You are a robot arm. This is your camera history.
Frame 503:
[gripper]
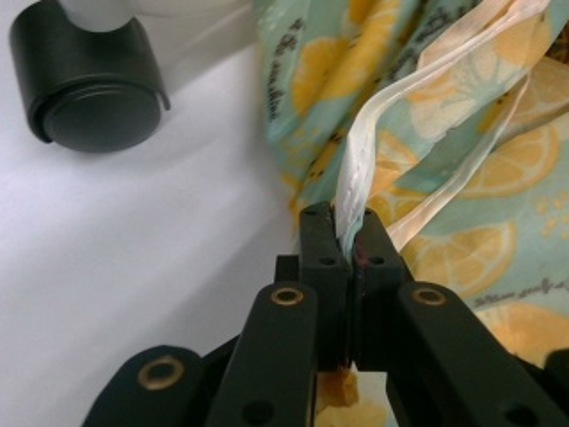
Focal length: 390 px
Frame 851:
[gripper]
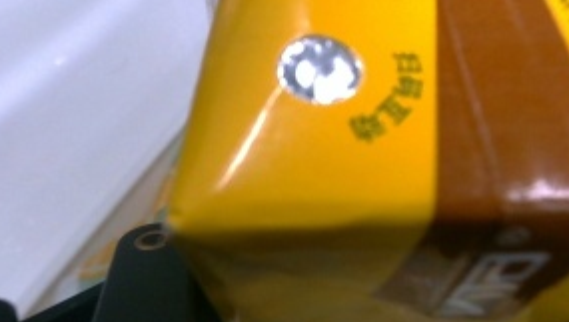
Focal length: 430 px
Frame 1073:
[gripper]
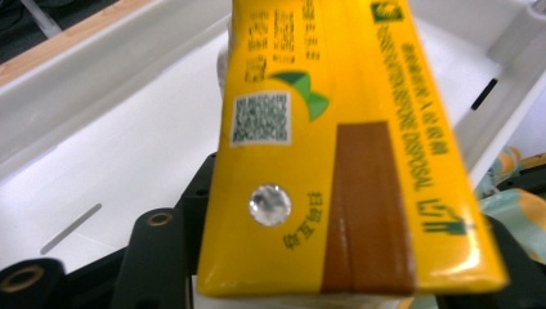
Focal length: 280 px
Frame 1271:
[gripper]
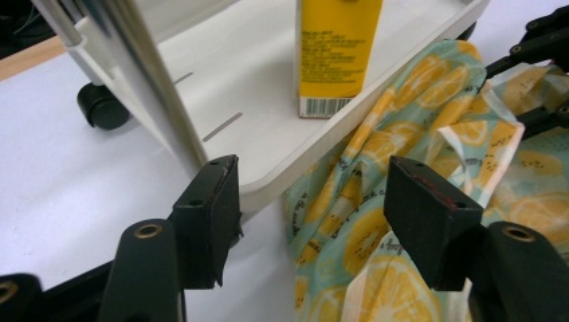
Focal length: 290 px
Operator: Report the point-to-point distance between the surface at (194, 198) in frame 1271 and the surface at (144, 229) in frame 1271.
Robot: approximately 1.3 centimetres
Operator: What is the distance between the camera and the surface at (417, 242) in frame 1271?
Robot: approximately 8.3 centimetres
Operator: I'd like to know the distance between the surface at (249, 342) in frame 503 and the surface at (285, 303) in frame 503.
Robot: approximately 1.1 centimetres
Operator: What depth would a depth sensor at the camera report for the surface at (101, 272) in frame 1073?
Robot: approximately 7.2 centimetres
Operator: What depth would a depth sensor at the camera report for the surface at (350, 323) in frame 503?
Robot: approximately 8.2 centimetres
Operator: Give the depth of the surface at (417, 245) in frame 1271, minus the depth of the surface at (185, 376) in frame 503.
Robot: 2.7 centimetres
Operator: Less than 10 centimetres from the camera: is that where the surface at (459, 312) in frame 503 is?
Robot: yes
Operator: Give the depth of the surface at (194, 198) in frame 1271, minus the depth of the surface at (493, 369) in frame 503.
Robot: 2.0 centimetres
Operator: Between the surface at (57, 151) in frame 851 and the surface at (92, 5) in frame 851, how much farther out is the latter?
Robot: approximately 3.7 centimetres
